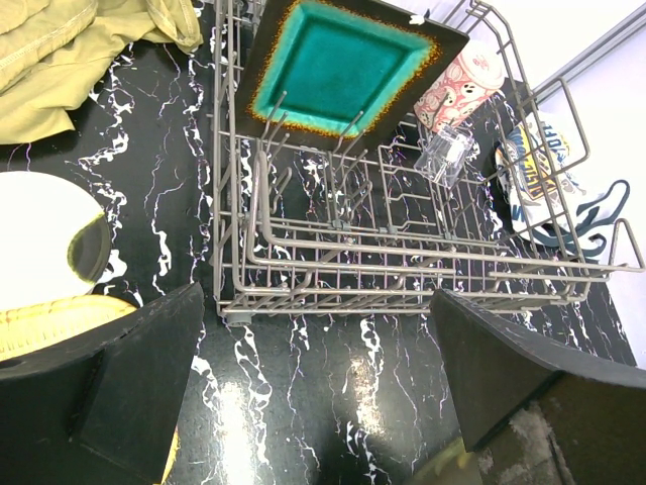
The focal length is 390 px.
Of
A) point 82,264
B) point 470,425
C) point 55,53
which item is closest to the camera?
point 470,425

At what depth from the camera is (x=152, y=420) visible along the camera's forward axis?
10.6cm

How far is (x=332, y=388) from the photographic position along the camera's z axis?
471 mm

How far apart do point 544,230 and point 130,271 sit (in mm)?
685

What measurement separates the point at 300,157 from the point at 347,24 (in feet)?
0.710

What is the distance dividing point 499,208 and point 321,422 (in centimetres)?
49.7

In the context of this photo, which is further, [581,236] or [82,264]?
[581,236]

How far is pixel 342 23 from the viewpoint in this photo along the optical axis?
0.377m

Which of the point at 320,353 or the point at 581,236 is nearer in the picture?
the point at 320,353

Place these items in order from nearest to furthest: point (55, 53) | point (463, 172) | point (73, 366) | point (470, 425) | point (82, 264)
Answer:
point (73, 366), point (470, 425), point (82, 264), point (55, 53), point (463, 172)

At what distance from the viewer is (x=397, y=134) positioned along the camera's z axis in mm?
669

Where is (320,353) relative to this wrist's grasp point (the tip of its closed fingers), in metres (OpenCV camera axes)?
(-0.003, 0.111, 0.331)

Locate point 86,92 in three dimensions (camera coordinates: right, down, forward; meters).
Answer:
(-0.272, -0.176, 0.445)

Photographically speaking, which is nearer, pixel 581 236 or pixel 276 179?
pixel 276 179

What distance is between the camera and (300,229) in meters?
0.521

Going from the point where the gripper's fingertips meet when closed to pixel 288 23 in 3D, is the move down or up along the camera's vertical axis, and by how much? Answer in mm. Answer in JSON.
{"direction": "up", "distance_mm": 227}

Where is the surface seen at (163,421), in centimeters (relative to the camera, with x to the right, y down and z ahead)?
(-4.6, 5.0, 11.2)

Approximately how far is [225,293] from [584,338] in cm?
63.7

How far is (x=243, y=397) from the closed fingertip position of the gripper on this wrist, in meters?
0.324

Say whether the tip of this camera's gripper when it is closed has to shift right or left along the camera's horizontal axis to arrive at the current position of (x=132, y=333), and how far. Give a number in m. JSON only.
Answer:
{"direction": "left", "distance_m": 0.044}

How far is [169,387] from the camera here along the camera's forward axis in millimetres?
116

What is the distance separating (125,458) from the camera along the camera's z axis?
0.299 ft

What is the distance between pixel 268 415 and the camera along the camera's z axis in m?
0.430

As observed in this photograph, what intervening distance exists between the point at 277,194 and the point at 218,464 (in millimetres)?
322

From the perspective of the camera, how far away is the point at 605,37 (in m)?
0.804

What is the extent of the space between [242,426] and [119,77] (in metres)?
0.447

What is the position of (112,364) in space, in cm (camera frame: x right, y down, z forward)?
(-4.6, 2.5, 8.4)
